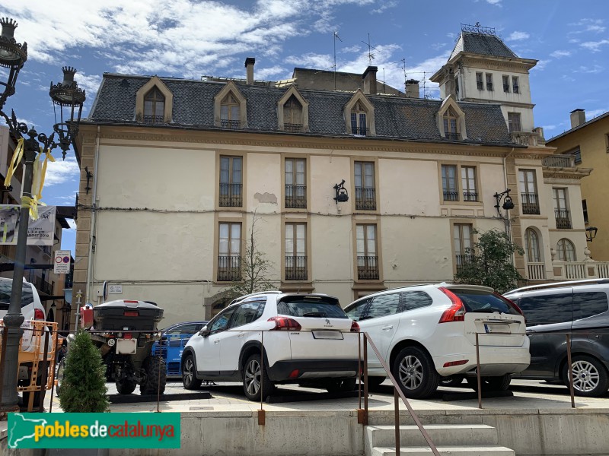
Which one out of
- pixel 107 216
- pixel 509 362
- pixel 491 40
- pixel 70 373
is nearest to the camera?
pixel 70 373

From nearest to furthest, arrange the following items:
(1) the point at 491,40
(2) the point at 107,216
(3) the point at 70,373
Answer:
1. (3) the point at 70,373
2. (2) the point at 107,216
3. (1) the point at 491,40

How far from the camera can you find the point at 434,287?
933 cm

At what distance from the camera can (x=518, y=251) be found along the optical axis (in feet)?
84.4

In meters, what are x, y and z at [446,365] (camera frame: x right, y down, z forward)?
(2.18, 2.12, 8.45)

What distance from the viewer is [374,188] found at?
25.9 meters

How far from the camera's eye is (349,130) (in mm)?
26266

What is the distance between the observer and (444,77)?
46.0m

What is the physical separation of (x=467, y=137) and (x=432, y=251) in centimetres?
645

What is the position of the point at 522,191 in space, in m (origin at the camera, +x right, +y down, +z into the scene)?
(11.13, -1.85, 28.12)

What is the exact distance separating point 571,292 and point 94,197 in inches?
744

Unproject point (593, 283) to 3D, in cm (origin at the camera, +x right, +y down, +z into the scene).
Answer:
(551, 105, 1051)

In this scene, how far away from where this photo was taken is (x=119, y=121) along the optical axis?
2362 centimetres

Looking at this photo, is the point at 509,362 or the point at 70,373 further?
the point at 509,362

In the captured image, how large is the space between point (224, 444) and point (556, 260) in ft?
90.8

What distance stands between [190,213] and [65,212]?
889 cm

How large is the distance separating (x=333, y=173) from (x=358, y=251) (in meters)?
3.82

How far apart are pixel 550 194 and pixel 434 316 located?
90.3 feet

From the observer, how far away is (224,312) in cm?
1020

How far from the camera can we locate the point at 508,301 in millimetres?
9391

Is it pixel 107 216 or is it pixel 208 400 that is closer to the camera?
pixel 208 400

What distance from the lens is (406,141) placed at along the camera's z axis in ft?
86.4
